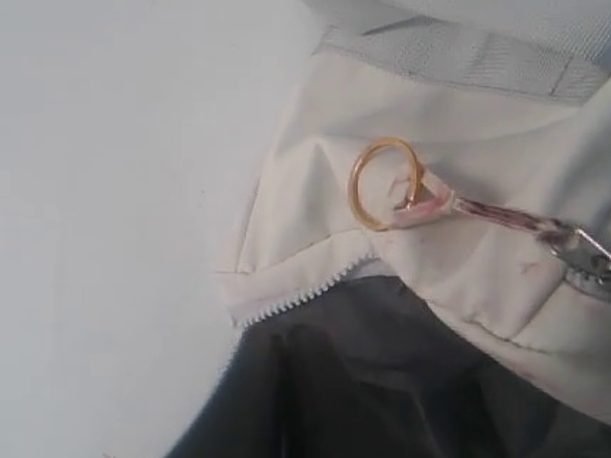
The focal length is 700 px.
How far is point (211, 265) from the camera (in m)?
0.340
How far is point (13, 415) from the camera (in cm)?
32.5
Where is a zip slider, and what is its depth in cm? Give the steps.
Location: (570, 245)
Endpoints: (582, 275), (603, 246)
Size in the image = sqrt((603 - 582)**2 + (275 - 246)**2) = 36 px
True size ~ 1.0 cm
Distance from the camera = focal length * true size / size in the image = 700 * 1.0 / 36 = 19.4 cm
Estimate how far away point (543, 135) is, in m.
0.227
